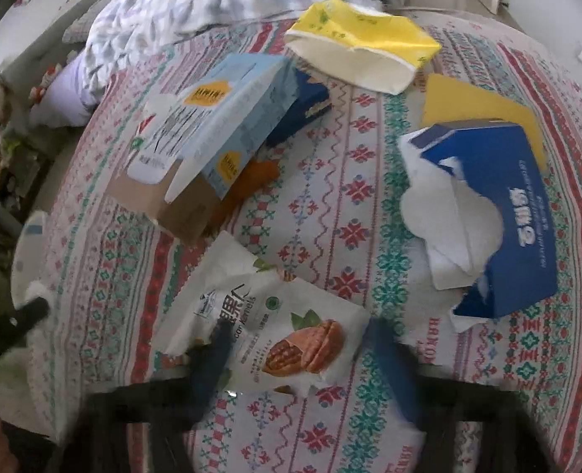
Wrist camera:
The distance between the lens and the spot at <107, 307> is 0.156 m.
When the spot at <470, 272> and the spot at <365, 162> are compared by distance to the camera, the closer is the spot at <470, 272>.
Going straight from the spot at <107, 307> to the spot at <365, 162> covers 0.211 m.
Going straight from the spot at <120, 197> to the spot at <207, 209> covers 0.050 m.
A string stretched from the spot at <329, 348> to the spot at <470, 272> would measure 0.081 m.
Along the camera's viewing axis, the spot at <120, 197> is 0.113 m out.
